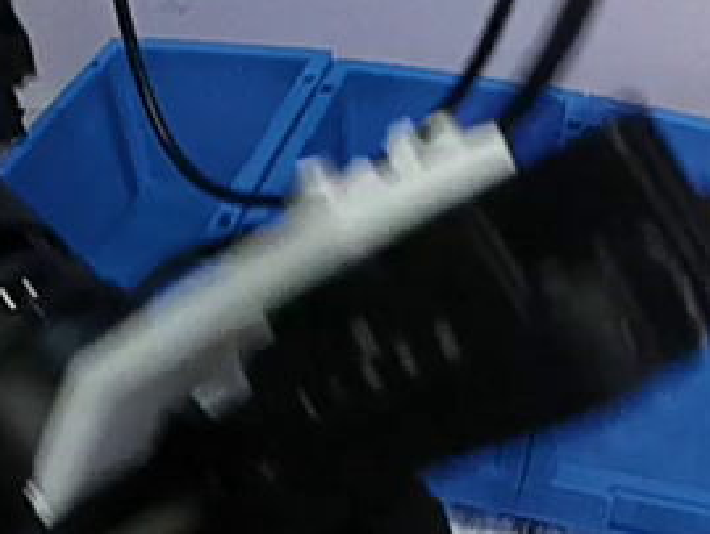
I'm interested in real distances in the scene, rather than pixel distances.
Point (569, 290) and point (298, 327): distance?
3.1 cm
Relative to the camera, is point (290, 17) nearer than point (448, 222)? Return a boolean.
False
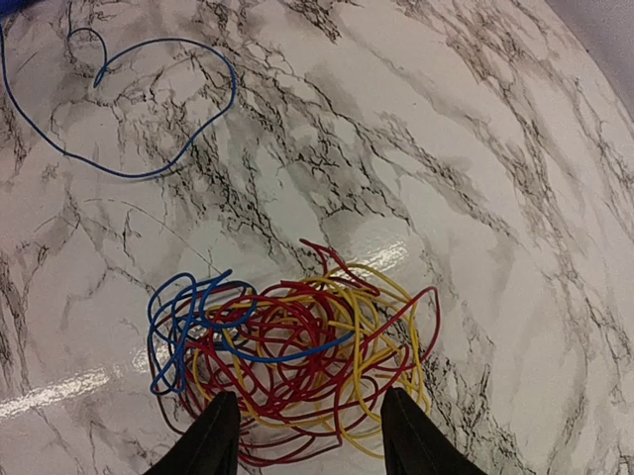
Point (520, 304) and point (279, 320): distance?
15.8 cm
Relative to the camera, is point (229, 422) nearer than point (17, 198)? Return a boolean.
True
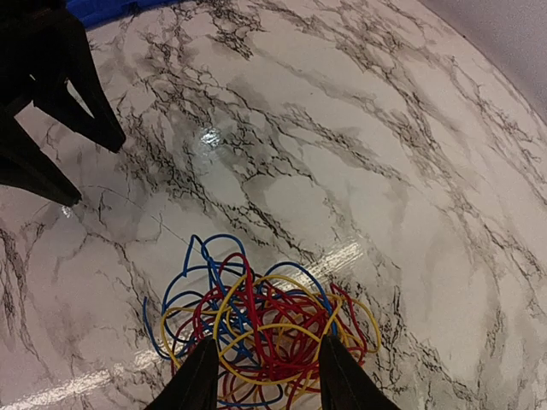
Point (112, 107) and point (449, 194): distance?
33.0 cm
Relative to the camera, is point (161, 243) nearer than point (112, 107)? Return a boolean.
True
